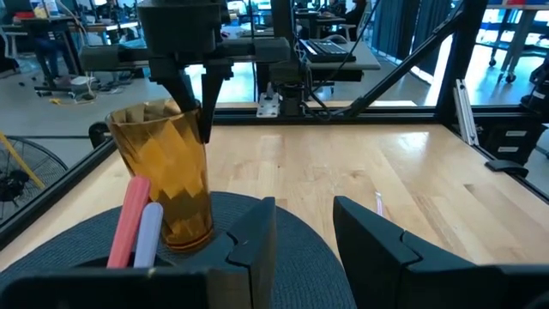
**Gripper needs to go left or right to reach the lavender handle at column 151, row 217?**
left

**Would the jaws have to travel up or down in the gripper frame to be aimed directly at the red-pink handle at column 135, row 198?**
down

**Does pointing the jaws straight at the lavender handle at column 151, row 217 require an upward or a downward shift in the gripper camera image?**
down

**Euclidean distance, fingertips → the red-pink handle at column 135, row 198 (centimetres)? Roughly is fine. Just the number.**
19

